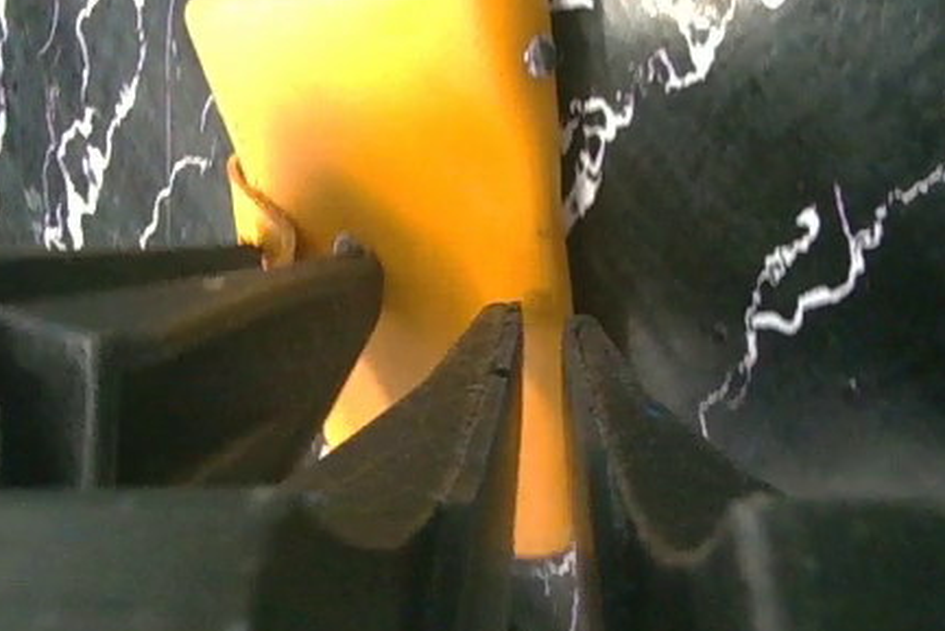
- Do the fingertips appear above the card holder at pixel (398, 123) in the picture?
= no
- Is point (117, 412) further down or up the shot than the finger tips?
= down
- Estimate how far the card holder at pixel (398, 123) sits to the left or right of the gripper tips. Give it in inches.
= 0.9 to the left
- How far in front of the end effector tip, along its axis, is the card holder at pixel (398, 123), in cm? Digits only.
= 3.0
